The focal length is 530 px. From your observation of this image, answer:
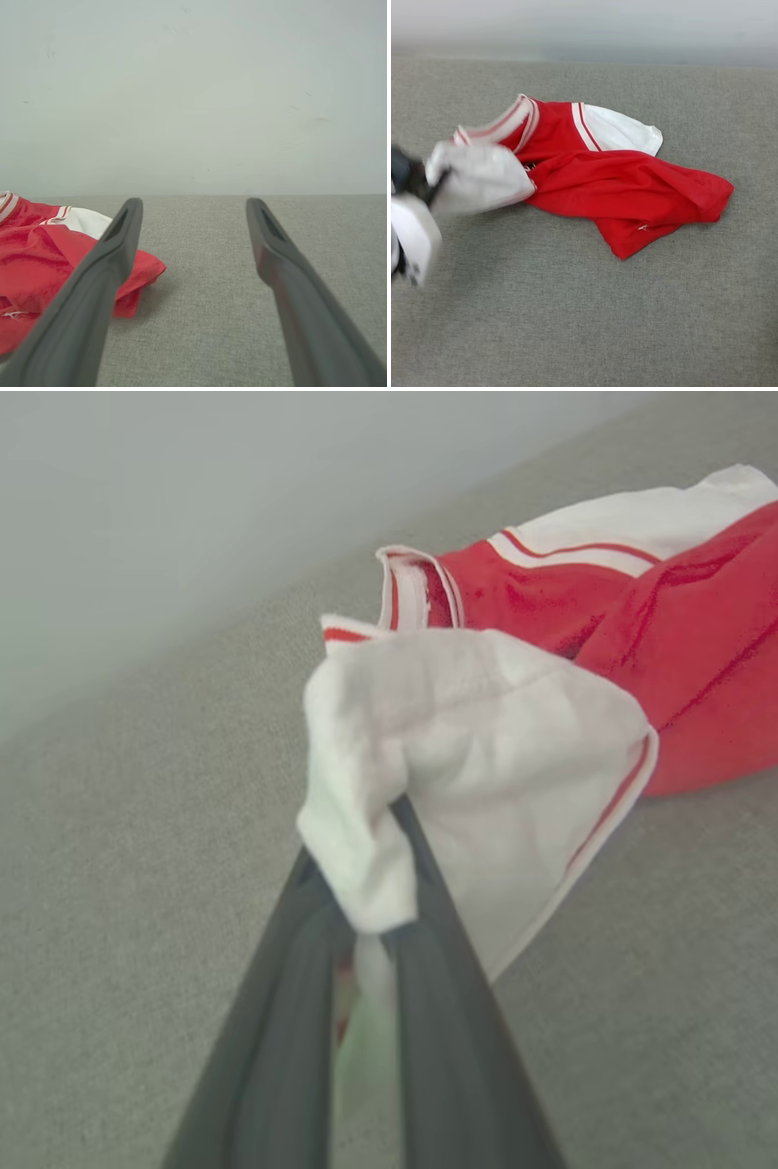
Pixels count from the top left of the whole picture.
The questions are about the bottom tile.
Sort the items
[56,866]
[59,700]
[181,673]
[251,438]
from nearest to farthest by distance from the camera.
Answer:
[56,866] < [181,673] < [251,438] < [59,700]

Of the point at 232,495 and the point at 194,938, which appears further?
the point at 232,495

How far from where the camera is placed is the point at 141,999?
0.726 ft

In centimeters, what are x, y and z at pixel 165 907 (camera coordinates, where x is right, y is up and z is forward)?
(-10.1, -5.8, 23.9)

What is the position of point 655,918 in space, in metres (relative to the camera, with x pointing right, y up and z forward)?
(0.092, -0.048, 0.185)

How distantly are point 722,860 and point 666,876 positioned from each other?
0.065 feet

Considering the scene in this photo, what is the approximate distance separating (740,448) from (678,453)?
3.4cm

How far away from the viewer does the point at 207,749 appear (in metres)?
0.286

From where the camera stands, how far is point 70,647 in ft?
1.628

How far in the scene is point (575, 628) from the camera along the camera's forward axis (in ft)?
0.769

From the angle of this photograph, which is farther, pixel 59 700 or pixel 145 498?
pixel 59 700

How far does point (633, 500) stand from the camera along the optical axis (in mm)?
268

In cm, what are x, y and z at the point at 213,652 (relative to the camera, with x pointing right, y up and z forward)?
(-11.6, 8.5, 34.7)

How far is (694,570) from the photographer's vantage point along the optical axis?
201 mm

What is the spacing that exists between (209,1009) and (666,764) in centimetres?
19.7

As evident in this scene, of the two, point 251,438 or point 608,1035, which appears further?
point 251,438

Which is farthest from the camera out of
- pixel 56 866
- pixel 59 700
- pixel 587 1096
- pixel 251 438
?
pixel 59 700

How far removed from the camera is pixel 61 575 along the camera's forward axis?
0.446m

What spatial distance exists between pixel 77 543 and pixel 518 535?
0.368m

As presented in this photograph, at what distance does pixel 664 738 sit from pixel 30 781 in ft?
1.143

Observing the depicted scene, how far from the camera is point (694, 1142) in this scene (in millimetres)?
155

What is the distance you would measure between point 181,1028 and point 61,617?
42.0cm

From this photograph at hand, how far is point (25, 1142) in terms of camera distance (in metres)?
0.206
